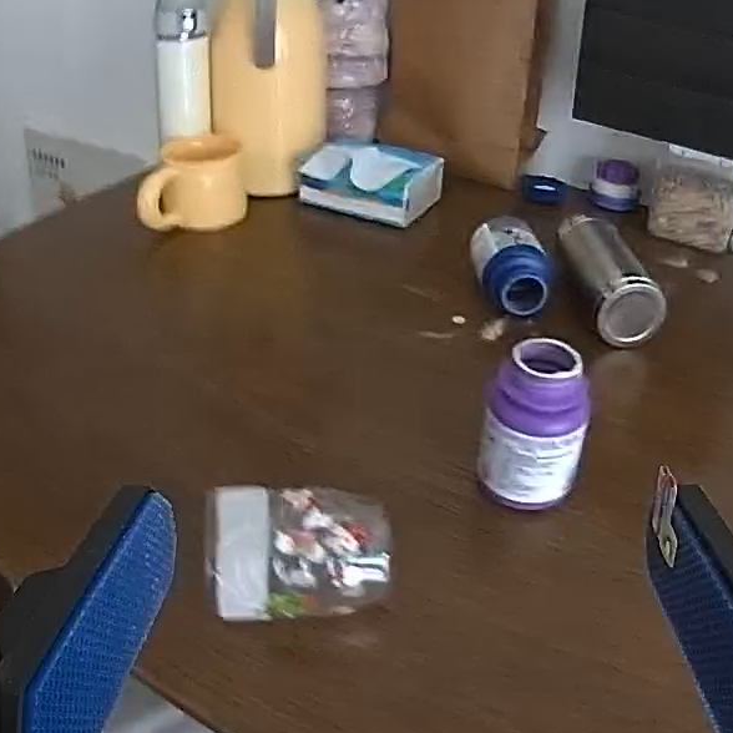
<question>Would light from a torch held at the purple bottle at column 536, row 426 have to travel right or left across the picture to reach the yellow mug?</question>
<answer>Left</answer>
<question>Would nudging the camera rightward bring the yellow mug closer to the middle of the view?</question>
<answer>No</answer>
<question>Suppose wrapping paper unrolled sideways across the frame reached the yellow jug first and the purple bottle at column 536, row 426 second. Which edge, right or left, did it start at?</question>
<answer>Left</answer>
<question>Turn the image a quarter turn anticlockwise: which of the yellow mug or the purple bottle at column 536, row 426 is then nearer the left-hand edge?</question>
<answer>The yellow mug</answer>
